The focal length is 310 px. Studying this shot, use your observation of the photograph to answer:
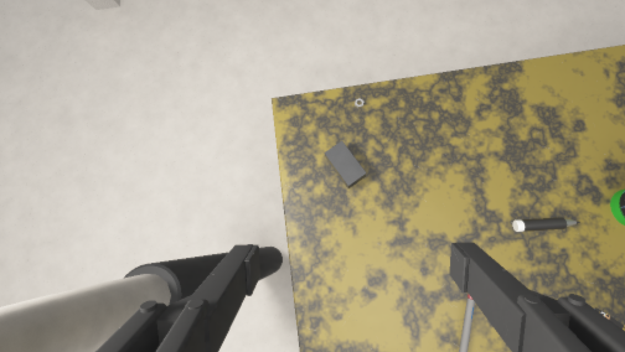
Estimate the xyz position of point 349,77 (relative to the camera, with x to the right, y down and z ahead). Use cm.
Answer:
(14.7, -38.1, 116.4)

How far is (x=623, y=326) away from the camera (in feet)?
1.230

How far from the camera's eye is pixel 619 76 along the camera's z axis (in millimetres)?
434

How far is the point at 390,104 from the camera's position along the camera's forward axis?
469 mm

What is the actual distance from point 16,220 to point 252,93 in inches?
36.56

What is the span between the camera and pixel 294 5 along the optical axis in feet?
4.103

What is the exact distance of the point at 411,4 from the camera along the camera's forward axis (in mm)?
1193

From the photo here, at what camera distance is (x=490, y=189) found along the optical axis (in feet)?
1.404

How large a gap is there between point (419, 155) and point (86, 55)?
143.1cm

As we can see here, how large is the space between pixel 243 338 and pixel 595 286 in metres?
0.956

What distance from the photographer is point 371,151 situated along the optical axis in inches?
18.08

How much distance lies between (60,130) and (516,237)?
150.8cm

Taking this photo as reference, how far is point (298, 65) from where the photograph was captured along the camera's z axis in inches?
47.18

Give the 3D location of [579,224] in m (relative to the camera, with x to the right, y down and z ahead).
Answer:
(0.380, 0.069, 0.404)
